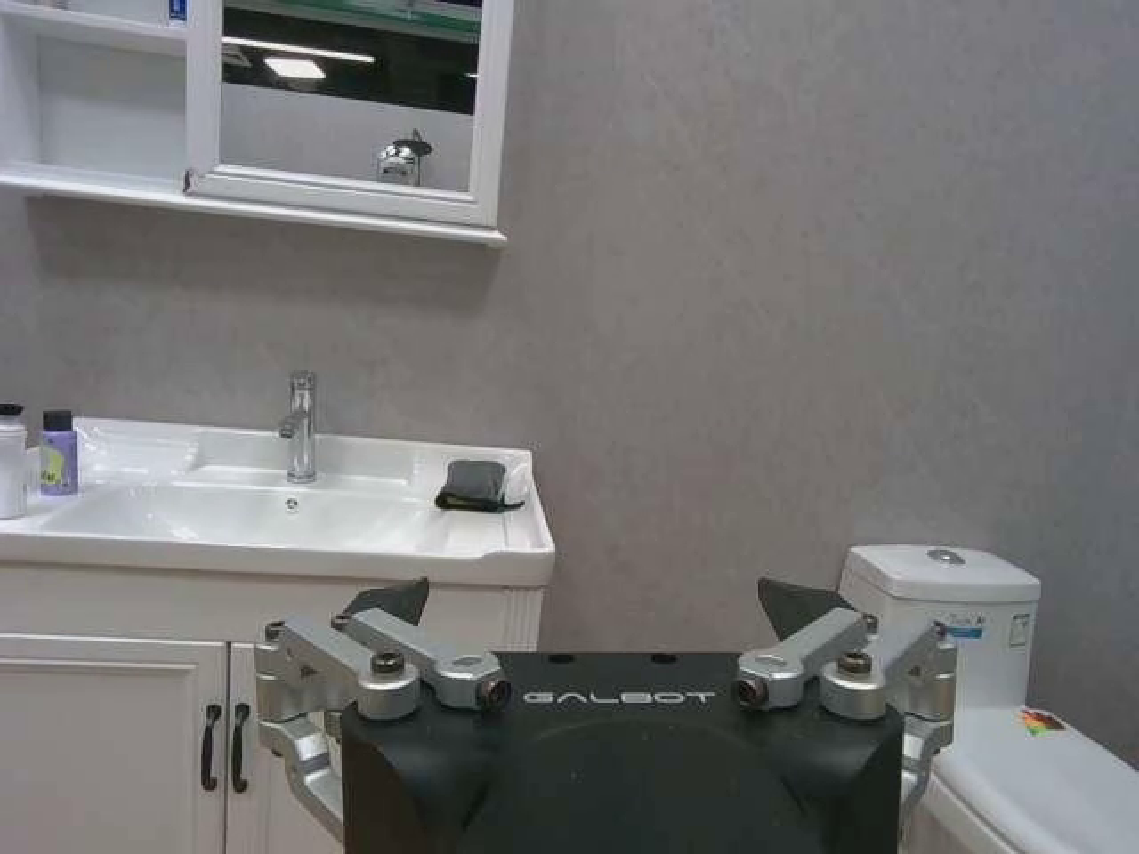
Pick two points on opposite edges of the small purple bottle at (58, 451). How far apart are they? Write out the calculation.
Physical size ≈ 12.3 cm
Edges: (58, 411), (58, 495)
Size in pixels = 495 - 411 = 84 px
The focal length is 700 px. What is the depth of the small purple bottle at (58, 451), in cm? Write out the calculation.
Distance from the camera = focal length * physical size / size in pixels = 700 * 12.3 / 84 = 102.5 cm
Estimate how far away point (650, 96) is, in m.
1.262
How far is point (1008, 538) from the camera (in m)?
1.543
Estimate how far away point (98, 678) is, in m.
0.857
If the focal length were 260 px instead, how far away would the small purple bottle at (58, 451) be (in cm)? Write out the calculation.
Distance from the camera = focal length * physical size / size in pixels = 260 * 12.3 / 84 = 38.1 cm
